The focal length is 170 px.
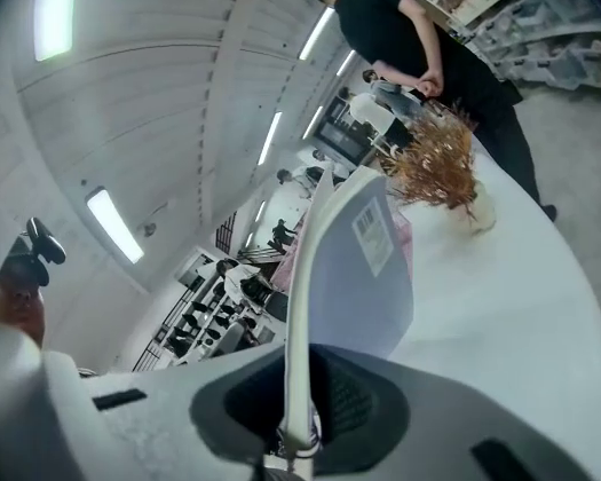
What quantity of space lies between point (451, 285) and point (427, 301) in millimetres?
62

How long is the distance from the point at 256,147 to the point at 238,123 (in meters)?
1.254

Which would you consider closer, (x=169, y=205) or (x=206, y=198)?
(x=169, y=205)

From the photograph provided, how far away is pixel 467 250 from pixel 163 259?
4052 mm

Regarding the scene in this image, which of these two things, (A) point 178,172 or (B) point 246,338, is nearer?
(B) point 246,338

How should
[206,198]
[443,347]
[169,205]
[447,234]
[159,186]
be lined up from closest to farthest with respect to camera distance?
[443,347], [447,234], [159,186], [169,205], [206,198]

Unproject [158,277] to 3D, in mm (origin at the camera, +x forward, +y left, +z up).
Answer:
(2842, 2829, -665)

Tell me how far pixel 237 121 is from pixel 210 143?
777mm

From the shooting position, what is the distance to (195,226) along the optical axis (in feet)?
11.601

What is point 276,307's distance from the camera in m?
1.966

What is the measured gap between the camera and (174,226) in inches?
109.98

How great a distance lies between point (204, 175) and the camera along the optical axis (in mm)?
2762

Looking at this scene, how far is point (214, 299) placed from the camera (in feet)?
9.354

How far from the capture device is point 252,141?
142.17 inches

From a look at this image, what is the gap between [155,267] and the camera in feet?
9.006

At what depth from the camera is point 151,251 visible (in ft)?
8.056

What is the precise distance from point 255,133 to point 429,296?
4.234 m

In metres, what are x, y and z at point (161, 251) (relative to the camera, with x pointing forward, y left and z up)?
(2.759, 2.591, -0.143)

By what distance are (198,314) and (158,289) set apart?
112.0cm

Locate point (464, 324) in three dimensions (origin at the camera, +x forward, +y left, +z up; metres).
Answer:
(0.201, -0.279, -0.136)

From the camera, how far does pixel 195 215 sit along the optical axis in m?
3.310

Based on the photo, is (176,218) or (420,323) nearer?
(420,323)

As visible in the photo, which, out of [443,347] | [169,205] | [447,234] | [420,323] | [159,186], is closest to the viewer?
[443,347]
